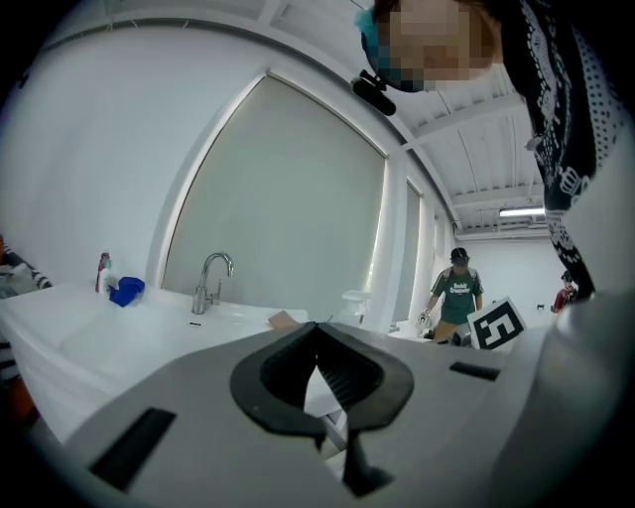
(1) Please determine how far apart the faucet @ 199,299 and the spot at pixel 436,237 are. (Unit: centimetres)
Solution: 349.7 cm
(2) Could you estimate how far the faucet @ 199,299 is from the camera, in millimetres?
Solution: 459 mm
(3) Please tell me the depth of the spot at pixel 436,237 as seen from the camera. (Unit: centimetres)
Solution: 247.1 cm
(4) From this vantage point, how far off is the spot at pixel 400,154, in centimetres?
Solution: 149.0 cm
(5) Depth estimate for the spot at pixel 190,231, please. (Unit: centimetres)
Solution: 62.3 cm
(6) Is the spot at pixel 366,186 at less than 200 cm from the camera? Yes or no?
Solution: yes
